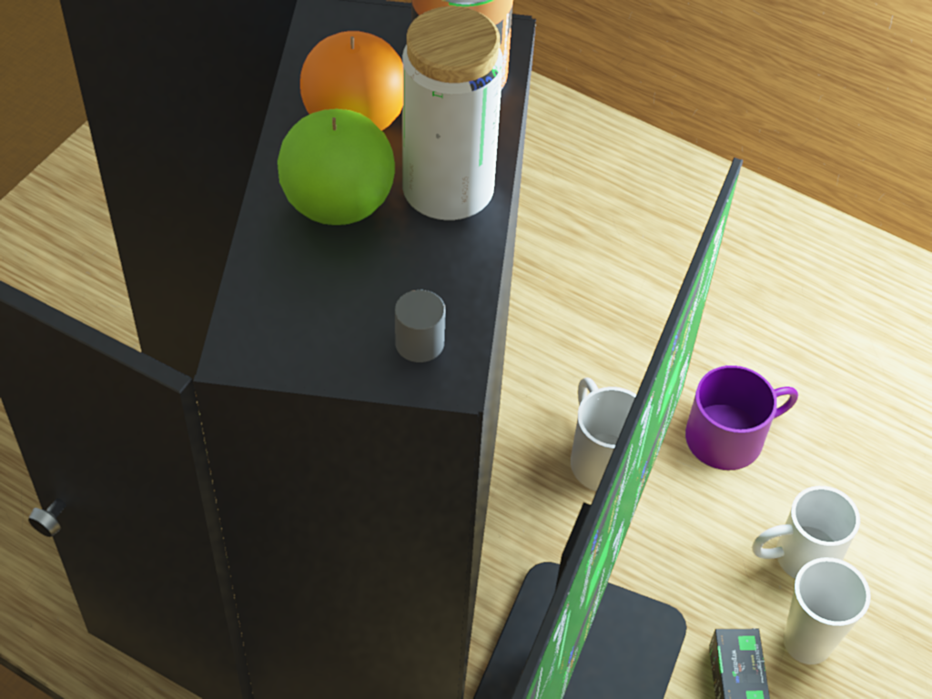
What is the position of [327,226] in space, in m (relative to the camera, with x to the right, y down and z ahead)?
(-0.099, -0.088, 1.100)

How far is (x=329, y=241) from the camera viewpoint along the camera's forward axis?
109.2cm

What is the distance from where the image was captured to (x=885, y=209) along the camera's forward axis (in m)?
1.83

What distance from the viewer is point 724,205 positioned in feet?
4.06

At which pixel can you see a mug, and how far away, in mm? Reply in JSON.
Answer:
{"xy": [734, 409], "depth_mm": 1694}

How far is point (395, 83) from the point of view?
1111 millimetres

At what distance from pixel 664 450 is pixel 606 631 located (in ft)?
0.76

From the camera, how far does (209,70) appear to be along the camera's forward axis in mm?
1304

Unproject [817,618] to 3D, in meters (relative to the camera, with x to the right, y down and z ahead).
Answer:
(0.326, 0.249, 1.431)

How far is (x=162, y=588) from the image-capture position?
130.7 centimetres

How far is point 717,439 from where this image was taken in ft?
5.28

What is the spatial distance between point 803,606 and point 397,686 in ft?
1.26

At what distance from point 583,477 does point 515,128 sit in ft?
1.83

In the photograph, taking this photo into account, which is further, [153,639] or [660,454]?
[660,454]

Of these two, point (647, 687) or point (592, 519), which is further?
point (647, 687)

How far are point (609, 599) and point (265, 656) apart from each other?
0.37 meters

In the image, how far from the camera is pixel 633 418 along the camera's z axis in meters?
1.11

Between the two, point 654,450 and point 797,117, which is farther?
point 797,117
